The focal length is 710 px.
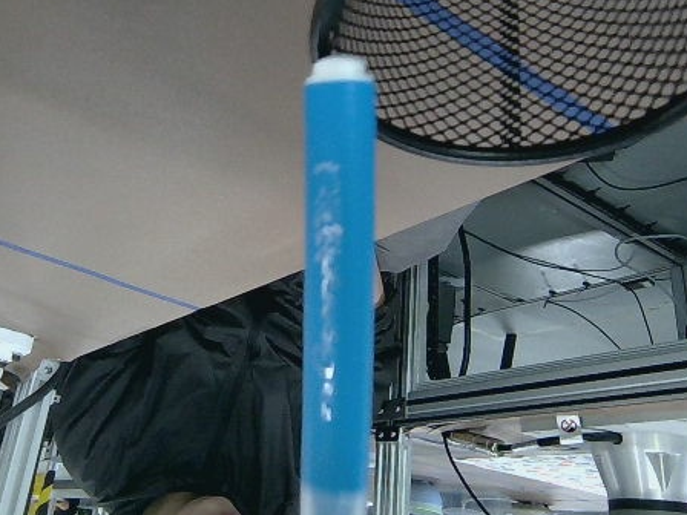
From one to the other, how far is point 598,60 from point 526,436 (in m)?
1.064

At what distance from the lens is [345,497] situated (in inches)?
5.14

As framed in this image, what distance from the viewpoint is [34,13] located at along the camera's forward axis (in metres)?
0.290

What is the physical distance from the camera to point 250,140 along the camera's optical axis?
37.5 cm

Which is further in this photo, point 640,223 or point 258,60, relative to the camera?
point 640,223

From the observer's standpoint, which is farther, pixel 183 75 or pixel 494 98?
pixel 183 75

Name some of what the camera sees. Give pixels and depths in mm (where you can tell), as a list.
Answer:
- black mesh cup (522, 6)
- blue pen (336, 313): 127 mm

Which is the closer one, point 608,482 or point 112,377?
point 112,377

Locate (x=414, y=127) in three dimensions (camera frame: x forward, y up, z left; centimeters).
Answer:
(19.5, 3.6, -1.9)

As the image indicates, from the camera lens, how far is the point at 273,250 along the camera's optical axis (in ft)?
1.689

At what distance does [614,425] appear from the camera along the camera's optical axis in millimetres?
1047

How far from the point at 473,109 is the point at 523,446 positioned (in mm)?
1105

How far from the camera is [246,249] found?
515mm

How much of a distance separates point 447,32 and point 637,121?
55 millimetres

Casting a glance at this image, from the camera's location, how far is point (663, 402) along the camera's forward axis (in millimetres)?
915

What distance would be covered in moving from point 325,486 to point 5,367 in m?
0.869

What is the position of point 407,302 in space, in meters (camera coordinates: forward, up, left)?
(1.325, -0.083, -0.116)

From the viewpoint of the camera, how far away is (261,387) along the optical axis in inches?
43.70
